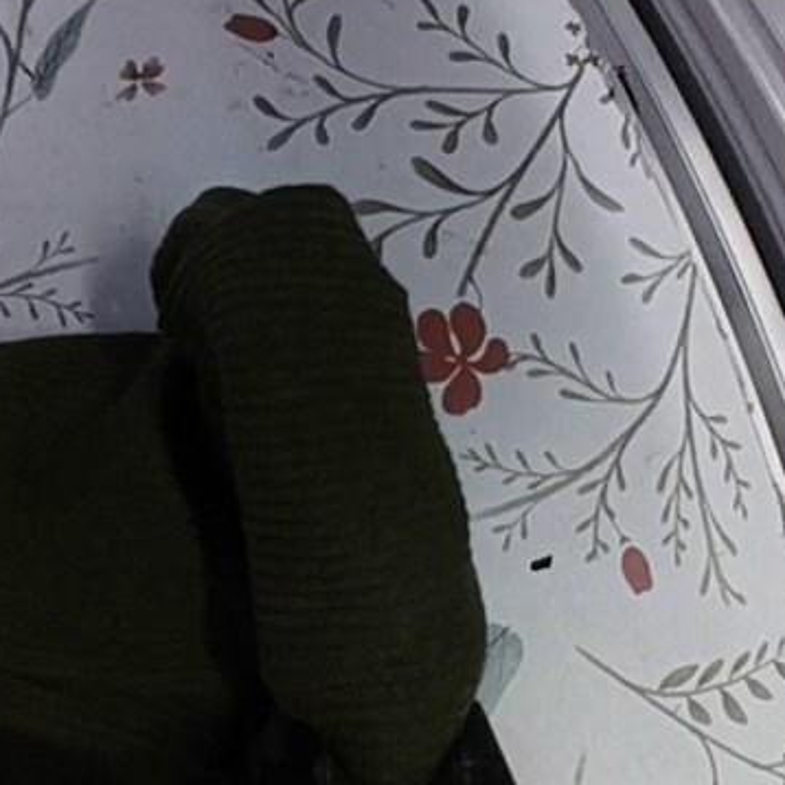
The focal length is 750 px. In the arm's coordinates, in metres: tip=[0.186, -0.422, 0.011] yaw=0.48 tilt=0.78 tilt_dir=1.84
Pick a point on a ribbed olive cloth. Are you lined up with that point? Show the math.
Ribbed olive cloth: pixel (53, 560)
Going straight down, the gripper lands at: (375, 715)
Offset right in the image: about -0.046 m
Offset up in the image: about 0.022 m
Image right, in the arm's axes = (cos(yaw), sin(yaw)) = (cos(0.48), sin(0.48)) = (0.887, 0.462)
Image up, in the arm's axes = (-sin(yaw), cos(yaw)) = (-0.462, 0.887)
Move = offset right * image right + offset up * image up = -0.046 * (0.887, 0.462) + 0.022 * (-0.462, 0.887) = (-0.051, -0.002) m
New position = tip + move = (0.186, -0.422) + (-0.051, -0.002) = (0.135, -0.424) m
Length of the move = sqrt((-0.051)^2 + (-0.002)^2) = 0.051 m
Lined up (within 0.02 m)? 0.051 >= 0.02, so no
